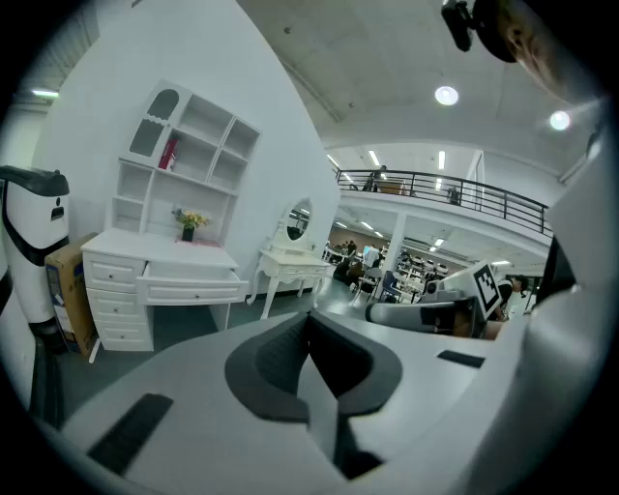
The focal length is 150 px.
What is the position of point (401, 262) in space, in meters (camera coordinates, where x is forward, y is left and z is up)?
(3.536, -2.517, -0.503)

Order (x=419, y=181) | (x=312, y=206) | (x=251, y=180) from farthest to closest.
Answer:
(x=419, y=181) > (x=312, y=206) > (x=251, y=180)

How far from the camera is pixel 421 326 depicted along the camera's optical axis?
12.1cm

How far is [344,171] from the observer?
506.4cm

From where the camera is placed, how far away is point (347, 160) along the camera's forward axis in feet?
18.356

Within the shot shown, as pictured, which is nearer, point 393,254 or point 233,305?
point 233,305

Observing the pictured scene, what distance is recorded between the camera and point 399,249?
365.4 centimetres

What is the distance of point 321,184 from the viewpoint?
7.545 feet

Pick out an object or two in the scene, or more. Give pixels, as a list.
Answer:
- desk [163,275]

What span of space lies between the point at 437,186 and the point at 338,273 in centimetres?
404.2

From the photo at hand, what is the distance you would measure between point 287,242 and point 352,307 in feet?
6.255

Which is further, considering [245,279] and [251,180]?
[245,279]

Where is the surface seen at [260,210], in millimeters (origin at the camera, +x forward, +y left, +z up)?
(1649, 564, 397)

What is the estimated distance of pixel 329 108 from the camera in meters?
4.167

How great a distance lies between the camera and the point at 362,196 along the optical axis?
4.466 meters

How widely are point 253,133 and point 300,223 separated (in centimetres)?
136.2

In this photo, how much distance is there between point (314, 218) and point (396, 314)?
7.519 feet

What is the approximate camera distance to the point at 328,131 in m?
4.752
